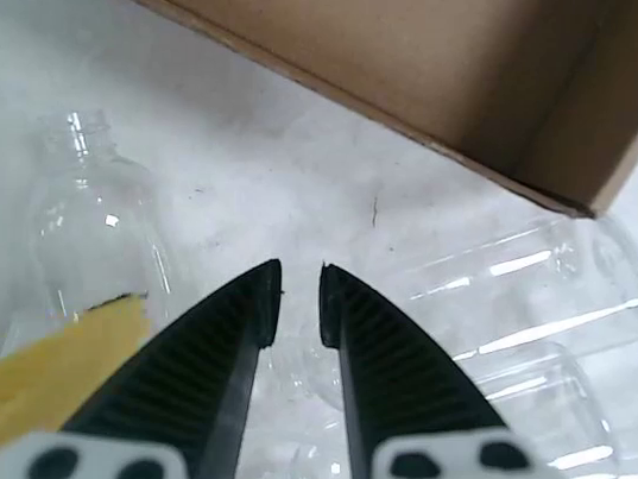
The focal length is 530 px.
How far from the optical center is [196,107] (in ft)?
0.572

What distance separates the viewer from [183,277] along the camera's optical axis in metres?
0.188

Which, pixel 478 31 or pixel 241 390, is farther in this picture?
pixel 478 31

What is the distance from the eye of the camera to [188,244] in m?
0.185

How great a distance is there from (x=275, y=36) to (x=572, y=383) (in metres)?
0.159

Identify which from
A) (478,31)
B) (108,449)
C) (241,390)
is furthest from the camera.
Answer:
(478,31)

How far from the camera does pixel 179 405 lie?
91 millimetres

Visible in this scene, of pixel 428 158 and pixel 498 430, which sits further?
pixel 428 158

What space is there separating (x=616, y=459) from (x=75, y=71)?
0.232 metres

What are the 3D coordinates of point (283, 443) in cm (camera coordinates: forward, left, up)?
(20.0, 1.3, -7.5)

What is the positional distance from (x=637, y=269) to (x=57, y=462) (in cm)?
18.2

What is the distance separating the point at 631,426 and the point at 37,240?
8.67 inches

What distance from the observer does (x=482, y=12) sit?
6.68 inches

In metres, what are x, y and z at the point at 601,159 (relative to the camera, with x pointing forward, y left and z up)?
(0.127, -0.067, 0.019)

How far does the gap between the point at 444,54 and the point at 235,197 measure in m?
0.084

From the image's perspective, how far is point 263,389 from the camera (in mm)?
195

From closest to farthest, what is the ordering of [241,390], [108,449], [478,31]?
[108,449] < [241,390] < [478,31]

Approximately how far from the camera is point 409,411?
0.091m

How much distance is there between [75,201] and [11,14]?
6.1 centimetres

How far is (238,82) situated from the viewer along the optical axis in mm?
172

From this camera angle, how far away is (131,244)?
0.185 metres

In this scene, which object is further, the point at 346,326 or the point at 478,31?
the point at 478,31

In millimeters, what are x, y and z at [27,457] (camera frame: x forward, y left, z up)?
(74, 40, -30)
